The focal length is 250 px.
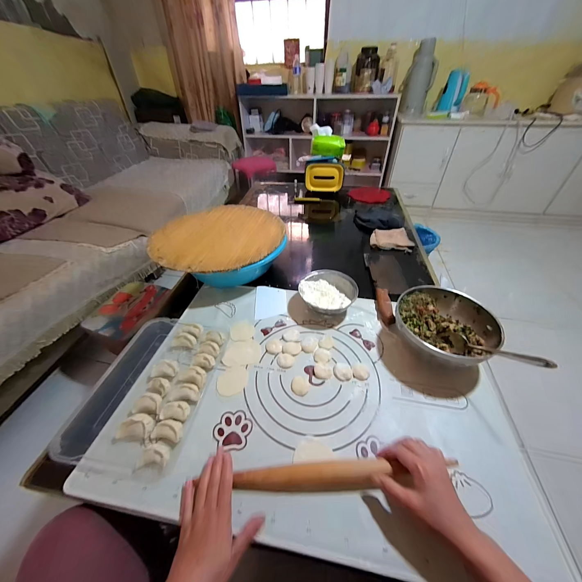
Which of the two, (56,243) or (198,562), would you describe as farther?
(56,243)

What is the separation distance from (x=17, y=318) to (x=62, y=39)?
2.065m

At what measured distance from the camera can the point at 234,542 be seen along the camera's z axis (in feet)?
1.028

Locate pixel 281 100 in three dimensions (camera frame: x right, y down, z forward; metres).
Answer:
(-0.077, -1.742, 2.248)

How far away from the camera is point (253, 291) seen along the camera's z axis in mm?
734

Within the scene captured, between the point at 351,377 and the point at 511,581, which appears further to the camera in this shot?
the point at 351,377

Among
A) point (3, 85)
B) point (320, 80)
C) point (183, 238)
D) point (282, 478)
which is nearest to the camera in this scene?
point (282, 478)

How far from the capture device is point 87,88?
1.857 m

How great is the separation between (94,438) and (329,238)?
1.374 m

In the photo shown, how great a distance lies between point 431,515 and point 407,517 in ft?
0.230

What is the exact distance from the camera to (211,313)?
0.677 m

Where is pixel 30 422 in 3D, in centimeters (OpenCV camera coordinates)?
(-109.9, 55.4, 104.0)

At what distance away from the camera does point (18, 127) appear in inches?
52.71

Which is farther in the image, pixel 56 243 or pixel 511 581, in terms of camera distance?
pixel 56 243

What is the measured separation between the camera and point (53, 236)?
1.100m

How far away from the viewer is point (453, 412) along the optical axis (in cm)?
45.6

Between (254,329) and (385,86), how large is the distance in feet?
8.638

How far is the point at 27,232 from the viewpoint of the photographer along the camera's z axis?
1.105 meters

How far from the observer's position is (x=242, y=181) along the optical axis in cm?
254.0

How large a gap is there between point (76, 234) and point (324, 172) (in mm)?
1215

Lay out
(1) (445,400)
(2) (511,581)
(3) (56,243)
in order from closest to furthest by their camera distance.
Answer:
1. (2) (511,581)
2. (1) (445,400)
3. (3) (56,243)

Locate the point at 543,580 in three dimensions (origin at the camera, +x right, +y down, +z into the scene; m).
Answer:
(0.312, 0.357, 0.301)

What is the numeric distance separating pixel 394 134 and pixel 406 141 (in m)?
0.315
